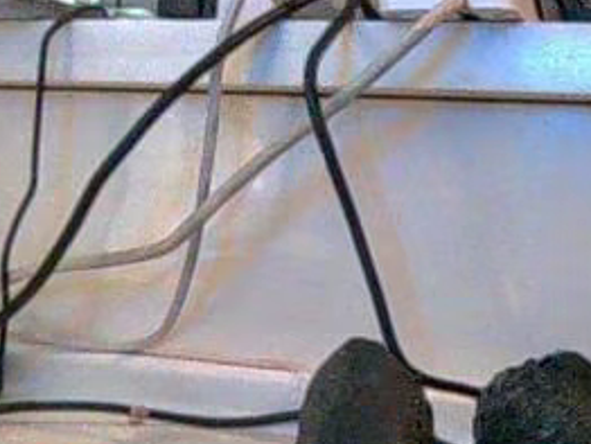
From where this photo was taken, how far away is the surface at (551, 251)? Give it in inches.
Looks like 18.4 in.
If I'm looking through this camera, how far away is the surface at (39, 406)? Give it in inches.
I'd say 21.3 in.
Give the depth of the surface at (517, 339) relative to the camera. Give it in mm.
It's 478 mm away.
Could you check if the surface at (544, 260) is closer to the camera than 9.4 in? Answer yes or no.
no
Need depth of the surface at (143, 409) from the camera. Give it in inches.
21.2 in or so.
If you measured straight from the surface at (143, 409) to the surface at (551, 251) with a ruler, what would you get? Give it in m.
My estimate is 0.254 m.
